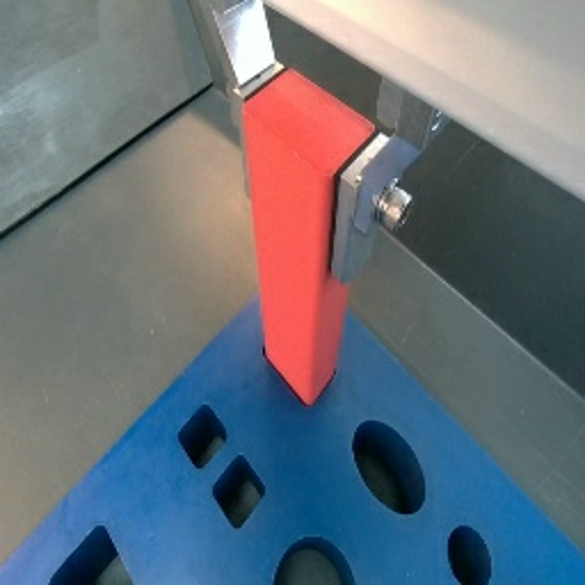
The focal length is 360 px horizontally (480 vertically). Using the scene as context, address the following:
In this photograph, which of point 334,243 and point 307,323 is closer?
point 334,243

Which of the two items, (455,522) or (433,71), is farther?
(455,522)

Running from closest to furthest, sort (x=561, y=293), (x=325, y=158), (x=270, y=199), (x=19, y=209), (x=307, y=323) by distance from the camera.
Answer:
(x=325, y=158)
(x=270, y=199)
(x=307, y=323)
(x=561, y=293)
(x=19, y=209)

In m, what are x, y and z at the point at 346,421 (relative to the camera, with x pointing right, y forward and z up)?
(0.036, 0.211, -0.057)

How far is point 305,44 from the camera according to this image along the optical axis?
336 millimetres

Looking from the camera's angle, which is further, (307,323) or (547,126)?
(307,323)

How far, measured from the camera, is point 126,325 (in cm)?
30.1

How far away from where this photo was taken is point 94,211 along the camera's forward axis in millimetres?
358

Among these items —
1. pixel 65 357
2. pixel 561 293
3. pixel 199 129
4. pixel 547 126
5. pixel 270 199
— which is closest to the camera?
pixel 547 126

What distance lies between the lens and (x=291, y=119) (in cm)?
11.6

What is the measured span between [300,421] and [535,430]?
189mm

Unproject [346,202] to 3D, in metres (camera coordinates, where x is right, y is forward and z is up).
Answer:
(0.019, 0.110, 0.021)

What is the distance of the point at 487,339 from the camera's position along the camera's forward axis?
11.73 inches

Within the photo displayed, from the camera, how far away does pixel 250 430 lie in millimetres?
212

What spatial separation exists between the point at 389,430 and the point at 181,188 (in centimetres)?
27.2

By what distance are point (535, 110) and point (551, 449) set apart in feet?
0.89

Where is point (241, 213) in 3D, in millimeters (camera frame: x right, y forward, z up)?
(-45, 356, 59)

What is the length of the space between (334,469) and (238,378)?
7.3 cm

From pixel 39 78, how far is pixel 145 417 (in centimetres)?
30.8

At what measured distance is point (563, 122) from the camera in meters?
0.06

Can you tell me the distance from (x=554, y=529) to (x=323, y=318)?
15.9cm

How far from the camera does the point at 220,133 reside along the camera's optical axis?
1.347 ft

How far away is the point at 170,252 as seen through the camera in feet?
1.10
